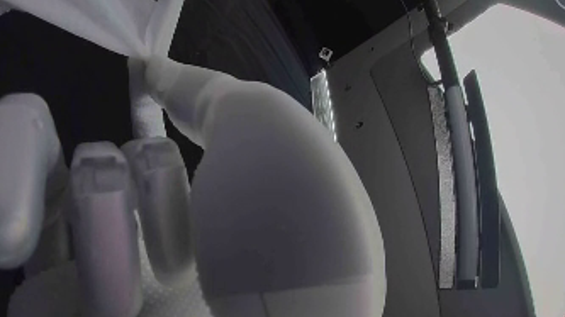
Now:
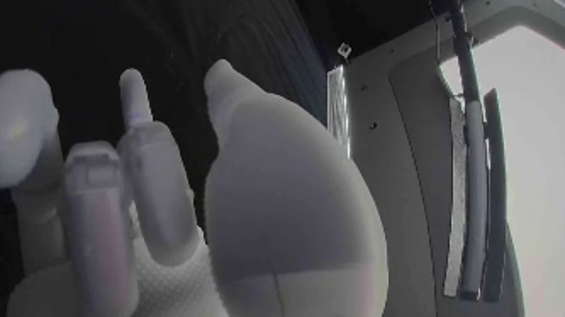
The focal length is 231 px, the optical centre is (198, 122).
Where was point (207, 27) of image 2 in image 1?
[184, 47]
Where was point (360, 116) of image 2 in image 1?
[346, 116]
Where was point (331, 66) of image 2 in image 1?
[314, 72]
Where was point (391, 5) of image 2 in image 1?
[368, 4]
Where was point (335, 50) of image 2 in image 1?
[316, 54]
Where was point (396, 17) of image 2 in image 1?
[374, 15]
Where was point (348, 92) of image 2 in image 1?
[332, 94]
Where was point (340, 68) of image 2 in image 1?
[322, 72]
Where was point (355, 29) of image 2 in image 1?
[334, 32]
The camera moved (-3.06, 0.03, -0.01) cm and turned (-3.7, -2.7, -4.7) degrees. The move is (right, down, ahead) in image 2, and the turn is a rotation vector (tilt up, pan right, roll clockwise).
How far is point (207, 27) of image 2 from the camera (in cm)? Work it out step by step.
Match in image 1: (184, 47)
Lens distortion: too large to triangulate
Depth ≈ 98.8 cm
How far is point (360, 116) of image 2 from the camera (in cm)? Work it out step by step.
Match in image 1: (346, 116)
Lens distortion: too large to triangulate
Depth ≈ 201.9 cm
